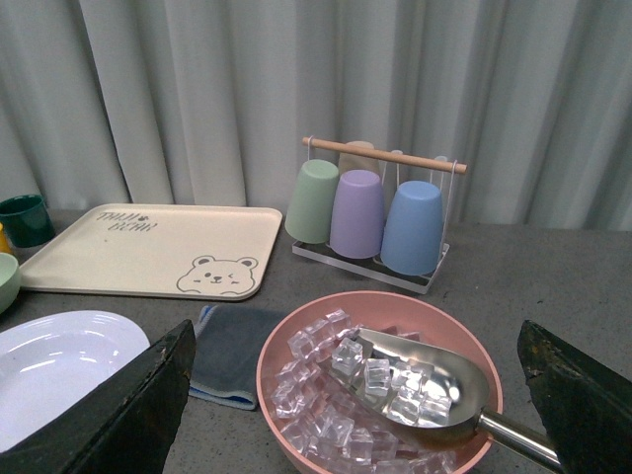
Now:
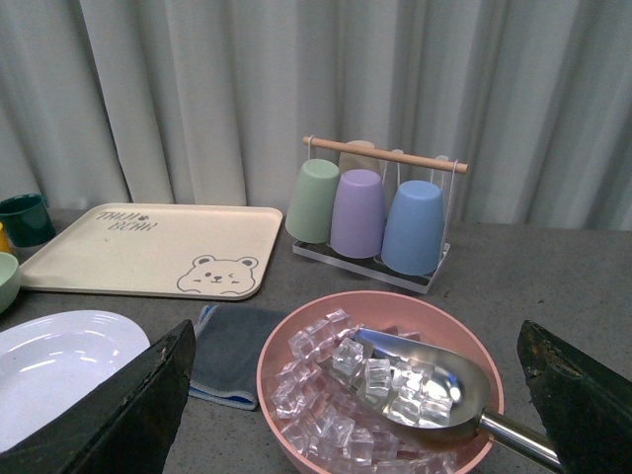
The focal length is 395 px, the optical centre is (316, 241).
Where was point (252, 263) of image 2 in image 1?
[251, 263]
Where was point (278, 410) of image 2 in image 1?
[278, 410]
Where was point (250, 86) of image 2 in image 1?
[249, 87]
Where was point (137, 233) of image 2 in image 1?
[137, 233]
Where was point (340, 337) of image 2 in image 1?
[339, 337]
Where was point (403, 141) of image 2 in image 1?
[402, 142]
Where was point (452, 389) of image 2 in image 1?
[451, 389]
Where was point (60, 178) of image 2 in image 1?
[60, 178]
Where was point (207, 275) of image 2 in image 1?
[207, 275]
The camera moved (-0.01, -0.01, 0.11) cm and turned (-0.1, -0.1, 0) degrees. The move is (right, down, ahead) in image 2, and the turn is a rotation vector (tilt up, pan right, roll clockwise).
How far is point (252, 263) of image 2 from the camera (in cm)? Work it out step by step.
Match in image 1: (251, 263)
Lens distortion: small
Without the rotation = (251, 263) rotated by (0.1, 0.1, 0) degrees = (252, 262)
Parallax in y = 262 - 263 = -1 px, too small to triangulate
Depth by eye ~ 63.2 cm
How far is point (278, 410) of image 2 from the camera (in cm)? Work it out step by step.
Match in image 1: (278, 410)
Lens distortion: small
Without the rotation = (278, 410) rotated by (0.1, 0.1, 0) degrees = (279, 409)
Parallax in x = 279 - 278 = 1 px, too small to triangulate
Depth by eye ~ 33.6 cm
